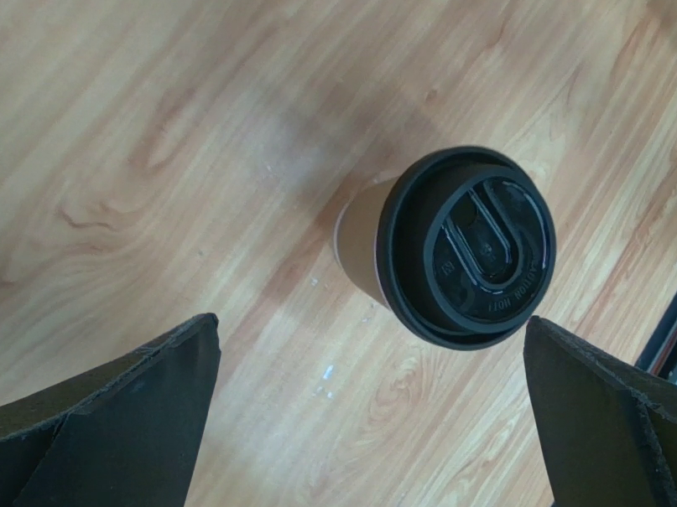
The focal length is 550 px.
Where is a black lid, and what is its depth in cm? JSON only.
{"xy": [468, 230], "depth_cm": 22.5}
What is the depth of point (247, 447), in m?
0.306
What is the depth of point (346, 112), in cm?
31.1
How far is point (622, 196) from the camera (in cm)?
40.2
